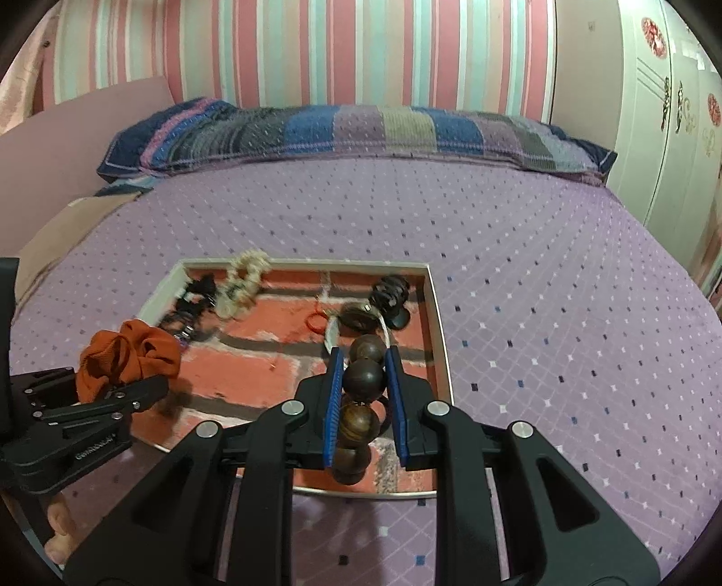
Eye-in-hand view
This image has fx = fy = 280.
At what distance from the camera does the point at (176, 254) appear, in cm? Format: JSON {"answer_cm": 41.1}
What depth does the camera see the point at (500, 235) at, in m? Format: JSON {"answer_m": 0.438}
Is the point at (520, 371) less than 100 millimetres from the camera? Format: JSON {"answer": false}
